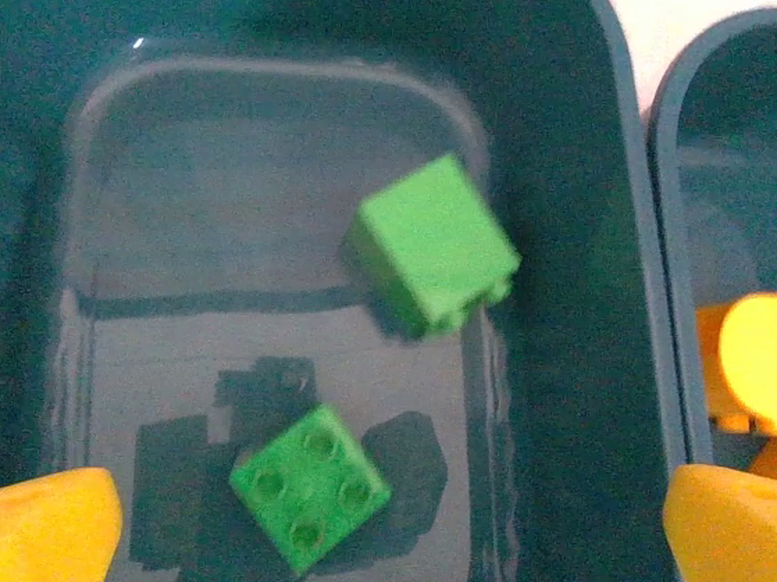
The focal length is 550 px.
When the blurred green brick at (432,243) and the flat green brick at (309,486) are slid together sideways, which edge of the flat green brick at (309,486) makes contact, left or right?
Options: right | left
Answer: right
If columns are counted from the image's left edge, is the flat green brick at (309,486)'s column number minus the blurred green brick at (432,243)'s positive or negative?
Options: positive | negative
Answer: negative
